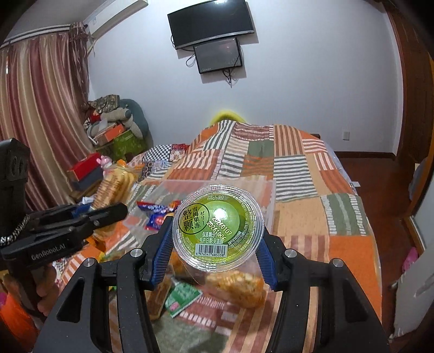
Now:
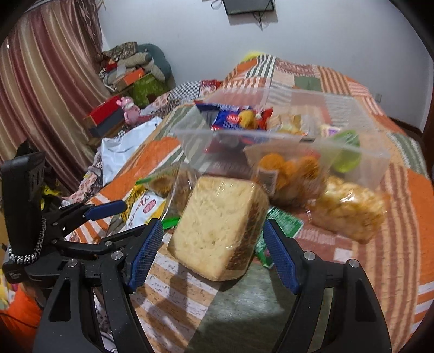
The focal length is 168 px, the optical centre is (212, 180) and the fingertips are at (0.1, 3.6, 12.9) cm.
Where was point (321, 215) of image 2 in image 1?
[211, 289]
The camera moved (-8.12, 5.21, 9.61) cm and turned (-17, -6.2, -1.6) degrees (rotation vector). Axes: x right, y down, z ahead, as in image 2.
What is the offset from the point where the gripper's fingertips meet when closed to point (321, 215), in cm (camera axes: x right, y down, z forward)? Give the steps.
In image 1: (211, 289)
Lens distortion: too large to triangulate
Estimated depth ≈ 12.7 cm
Right of the camera ≈ 10.0 cm
Down from the camera ≈ 3.2 cm
From the fingertips = (right, down, depth) - fingertips = (10.0, 3.2, 12.7) - (0.1, 3.6, 12.9) = (9.9, -0.4, -0.2) cm
Between the fingers? no
